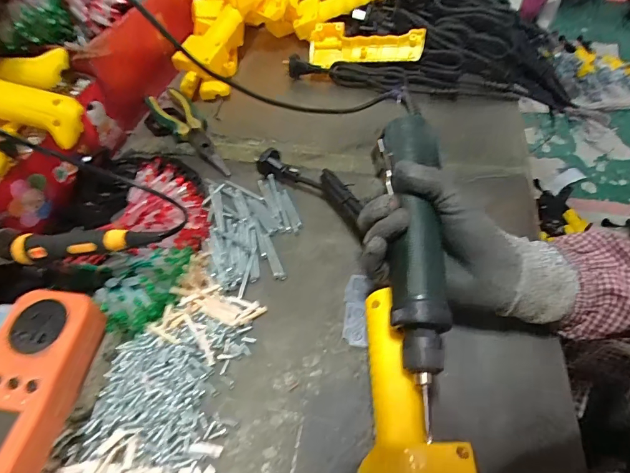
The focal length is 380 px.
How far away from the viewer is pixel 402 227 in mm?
278

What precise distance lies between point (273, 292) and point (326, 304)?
5.1 cm

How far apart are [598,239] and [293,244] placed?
0.264 metres

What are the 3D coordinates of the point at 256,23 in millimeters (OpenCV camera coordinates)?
(-101, -368, 657)

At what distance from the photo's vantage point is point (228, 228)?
1.312ft

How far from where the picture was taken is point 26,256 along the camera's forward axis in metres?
0.313

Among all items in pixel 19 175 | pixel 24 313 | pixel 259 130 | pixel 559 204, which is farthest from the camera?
pixel 559 204

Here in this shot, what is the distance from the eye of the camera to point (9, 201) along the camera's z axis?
0.361m

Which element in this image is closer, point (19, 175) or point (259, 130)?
point (19, 175)

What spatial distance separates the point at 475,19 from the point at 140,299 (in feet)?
1.842

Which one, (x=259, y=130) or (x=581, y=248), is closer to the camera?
(x=581, y=248)

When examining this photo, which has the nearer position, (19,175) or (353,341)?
(353,341)

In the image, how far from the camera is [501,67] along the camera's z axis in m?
0.547

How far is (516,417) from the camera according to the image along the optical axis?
0.283 meters

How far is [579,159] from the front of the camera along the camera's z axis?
143.1 cm

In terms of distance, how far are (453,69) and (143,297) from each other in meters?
0.493

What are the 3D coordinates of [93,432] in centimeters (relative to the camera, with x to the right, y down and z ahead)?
(-16.9, 14.9, 28.9)

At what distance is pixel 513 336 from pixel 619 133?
1.595 m

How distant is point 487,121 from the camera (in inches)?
20.54

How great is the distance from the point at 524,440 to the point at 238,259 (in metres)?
0.276

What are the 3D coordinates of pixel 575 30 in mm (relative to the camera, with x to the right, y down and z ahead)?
(1296, -1023, 1894)

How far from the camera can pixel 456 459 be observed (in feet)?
0.738

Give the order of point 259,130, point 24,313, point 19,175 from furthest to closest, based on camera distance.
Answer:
1. point 259,130
2. point 19,175
3. point 24,313
